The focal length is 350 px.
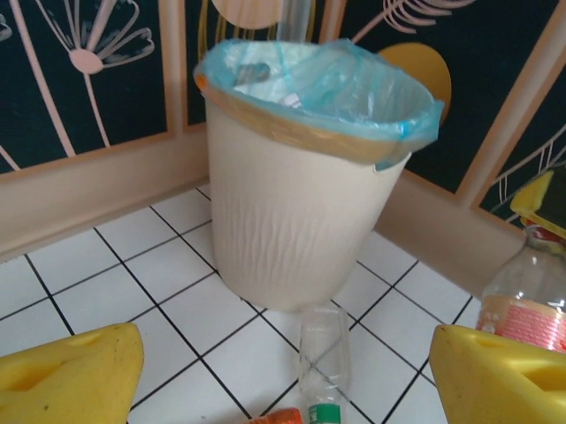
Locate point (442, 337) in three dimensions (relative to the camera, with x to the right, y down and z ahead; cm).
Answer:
(4.1, 3.1, 8.7)

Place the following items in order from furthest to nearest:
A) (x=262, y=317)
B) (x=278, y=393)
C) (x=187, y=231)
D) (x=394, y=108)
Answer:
(x=187, y=231)
(x=262, y=317)
(x=394, y=108)
(x=278, y=393)

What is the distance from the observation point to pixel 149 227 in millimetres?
591

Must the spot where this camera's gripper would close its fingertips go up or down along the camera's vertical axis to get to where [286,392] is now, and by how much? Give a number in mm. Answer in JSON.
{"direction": "down", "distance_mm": 177}

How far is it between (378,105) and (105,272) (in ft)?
1.496

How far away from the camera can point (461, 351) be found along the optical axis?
7.9cm

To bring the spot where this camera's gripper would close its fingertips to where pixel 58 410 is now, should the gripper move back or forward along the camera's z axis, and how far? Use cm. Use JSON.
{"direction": "back", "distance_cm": 3.2}

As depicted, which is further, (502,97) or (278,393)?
(502,97)

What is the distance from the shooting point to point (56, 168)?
0.522m

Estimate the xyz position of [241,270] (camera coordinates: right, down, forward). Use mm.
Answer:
(-53, 76, 467)

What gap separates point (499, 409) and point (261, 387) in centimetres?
38.9

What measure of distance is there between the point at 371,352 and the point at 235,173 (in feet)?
0.984

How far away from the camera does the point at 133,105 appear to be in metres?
0.559

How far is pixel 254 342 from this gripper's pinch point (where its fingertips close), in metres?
0.387

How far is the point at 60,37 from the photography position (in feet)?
1.449

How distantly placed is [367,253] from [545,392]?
56.8 cm

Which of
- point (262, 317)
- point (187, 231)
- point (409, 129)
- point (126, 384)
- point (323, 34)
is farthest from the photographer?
point (323, 34)

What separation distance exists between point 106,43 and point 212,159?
254mm

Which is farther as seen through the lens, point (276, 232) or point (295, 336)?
point (295, 336)

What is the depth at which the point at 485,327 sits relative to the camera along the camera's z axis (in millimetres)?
250

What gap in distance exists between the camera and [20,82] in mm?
437

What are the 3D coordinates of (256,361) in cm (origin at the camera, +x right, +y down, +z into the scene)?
(-3.2, 18.4, 43.5)

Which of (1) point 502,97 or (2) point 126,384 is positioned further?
(1) point 502,97

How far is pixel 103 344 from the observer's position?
7.8cm

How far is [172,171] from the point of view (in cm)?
68.8

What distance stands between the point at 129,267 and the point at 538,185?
1.654ft

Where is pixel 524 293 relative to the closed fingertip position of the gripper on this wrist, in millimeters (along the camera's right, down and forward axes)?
(167, 21, 145)
